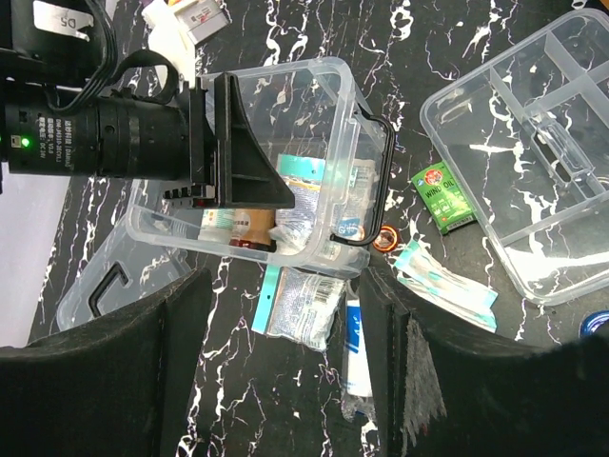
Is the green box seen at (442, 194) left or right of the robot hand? Right
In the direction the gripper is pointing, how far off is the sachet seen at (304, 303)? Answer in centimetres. ~10.1cm
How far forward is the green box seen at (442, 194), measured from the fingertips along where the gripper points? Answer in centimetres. ~14.7cm
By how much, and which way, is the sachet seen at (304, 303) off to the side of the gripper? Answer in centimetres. 1.0cm to the right
